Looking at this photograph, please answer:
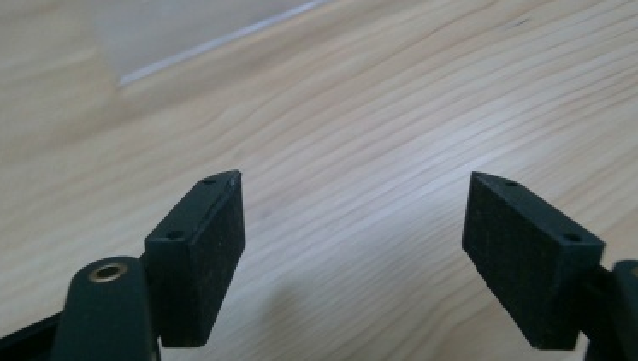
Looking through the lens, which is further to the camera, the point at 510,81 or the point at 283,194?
the point at 510,81

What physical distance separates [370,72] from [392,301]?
10.4 cm

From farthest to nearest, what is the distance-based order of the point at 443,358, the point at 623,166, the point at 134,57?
the point at 134,57, the point at 623,166, the point at 443,358

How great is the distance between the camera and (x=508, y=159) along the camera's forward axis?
0.476ft

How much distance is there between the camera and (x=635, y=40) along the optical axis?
175mm

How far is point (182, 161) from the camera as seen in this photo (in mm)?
154

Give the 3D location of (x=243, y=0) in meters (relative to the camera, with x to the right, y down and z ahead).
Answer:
(-0.042, -0.100, 0.206)

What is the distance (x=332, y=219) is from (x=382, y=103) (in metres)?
0.060

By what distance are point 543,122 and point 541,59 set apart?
0.039 meters

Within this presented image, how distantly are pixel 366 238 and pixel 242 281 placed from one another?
46 mm

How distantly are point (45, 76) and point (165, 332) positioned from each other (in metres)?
0.178

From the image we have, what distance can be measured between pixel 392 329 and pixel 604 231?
0.083 m

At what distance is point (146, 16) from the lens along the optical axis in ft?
0.677

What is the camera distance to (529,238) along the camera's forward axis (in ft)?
0.240

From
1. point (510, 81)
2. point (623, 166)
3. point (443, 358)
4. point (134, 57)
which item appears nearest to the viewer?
point (443, 358)

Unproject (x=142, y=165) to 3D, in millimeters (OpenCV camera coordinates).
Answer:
(-73, -6, 154)

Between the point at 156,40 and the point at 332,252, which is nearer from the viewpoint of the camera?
the point at 332,252

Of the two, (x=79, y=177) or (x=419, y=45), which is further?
(x=419, y=45)

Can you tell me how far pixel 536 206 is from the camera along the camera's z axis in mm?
78

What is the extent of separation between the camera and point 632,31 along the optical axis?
0.178 m

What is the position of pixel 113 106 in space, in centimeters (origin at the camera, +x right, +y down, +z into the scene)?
(-9.6, -3.4, 17.2)

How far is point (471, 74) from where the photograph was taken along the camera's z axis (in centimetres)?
16.9

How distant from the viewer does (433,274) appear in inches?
4.88
